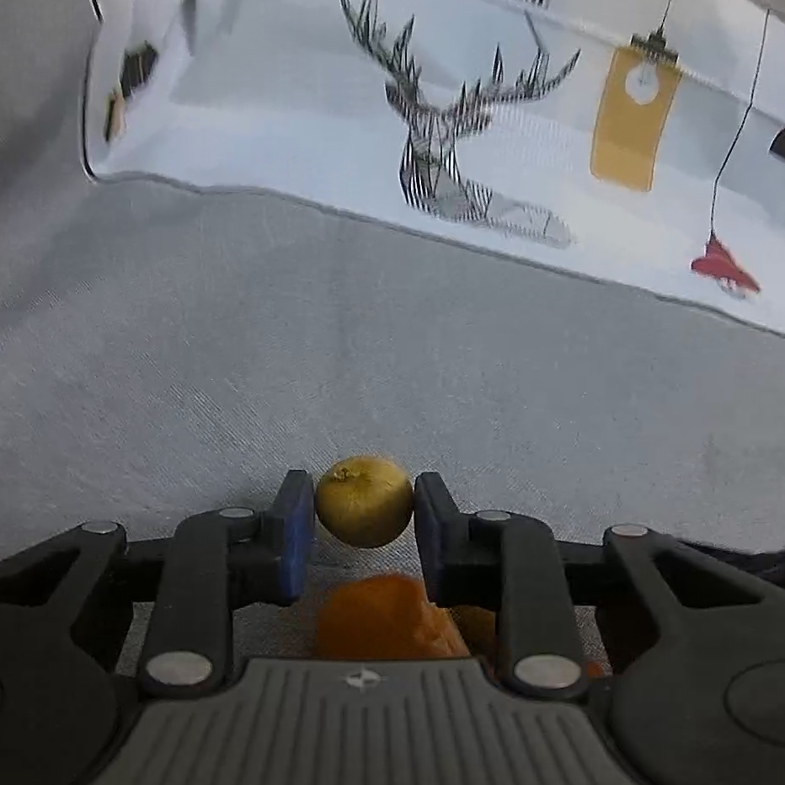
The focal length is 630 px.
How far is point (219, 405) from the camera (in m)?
0.211
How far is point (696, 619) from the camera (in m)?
0.065
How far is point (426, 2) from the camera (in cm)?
39.0
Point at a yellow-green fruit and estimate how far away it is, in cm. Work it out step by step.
Position in the image: (363, 502)
Endpoints: (364, 454), (364, 548)
Apparent size = 548 − 454 = 94 px
True size ≈ 2.2 cm
Distance = focal length × true size / apparent size = 630 × 2.2 / 94 = 14.7 cm
